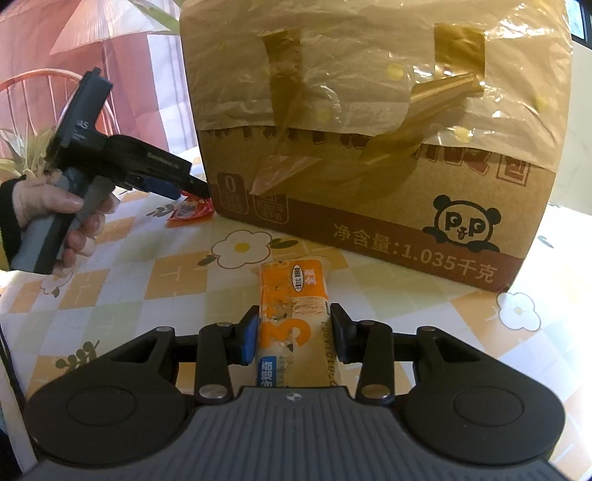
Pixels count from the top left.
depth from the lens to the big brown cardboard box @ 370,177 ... 18 centimetres.
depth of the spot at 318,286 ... 14 centimetres.
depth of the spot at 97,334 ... 17 centimetres.
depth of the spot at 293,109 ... 17 centimetres.
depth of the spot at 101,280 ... 22 centimetres.
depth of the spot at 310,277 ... 15 centimetres.
